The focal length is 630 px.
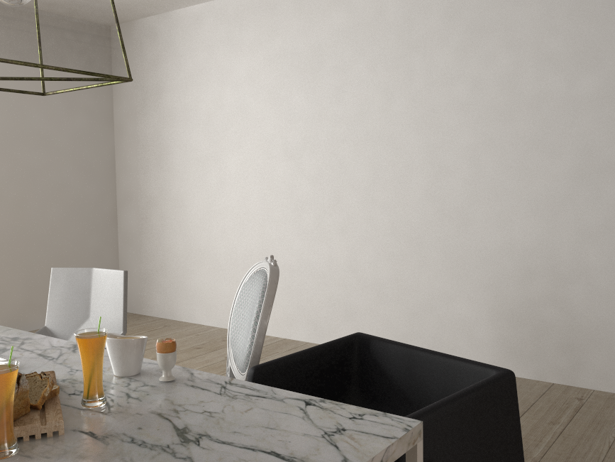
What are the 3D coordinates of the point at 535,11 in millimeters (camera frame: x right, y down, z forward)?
(1166, -1120, 3208)

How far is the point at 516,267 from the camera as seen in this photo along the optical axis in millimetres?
3362

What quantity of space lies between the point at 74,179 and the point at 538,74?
138 inches

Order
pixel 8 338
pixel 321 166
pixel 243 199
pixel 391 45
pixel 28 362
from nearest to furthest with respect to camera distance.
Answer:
pixel 28 362, pixel 8 338, pixel 391 45, pixel 321 166, pixel 243 199

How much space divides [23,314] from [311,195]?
2337mm

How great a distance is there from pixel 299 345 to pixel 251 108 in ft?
5.40

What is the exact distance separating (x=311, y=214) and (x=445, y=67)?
4.11 ft

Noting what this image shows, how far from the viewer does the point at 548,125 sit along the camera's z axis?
126 inches

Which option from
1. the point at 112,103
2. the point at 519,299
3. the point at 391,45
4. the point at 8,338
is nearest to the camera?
the point at 8,338

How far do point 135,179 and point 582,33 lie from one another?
11.3 feet

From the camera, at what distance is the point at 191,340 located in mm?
4306

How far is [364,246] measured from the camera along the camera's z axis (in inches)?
154

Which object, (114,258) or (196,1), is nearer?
(196,1)

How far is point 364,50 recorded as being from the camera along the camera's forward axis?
12.5 feet

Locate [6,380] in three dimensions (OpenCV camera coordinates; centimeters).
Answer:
(-53, 26, 110)

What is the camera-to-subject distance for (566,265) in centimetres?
321

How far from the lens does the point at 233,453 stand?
3.69ft

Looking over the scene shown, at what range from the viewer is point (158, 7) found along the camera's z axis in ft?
15.2

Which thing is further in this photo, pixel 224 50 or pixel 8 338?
pixel 224 50

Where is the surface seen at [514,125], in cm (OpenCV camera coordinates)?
(109, -56, 331)

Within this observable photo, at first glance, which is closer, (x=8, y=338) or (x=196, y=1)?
(x=8, y=338)

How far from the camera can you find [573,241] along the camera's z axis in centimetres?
318

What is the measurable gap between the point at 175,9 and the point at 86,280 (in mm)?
2887
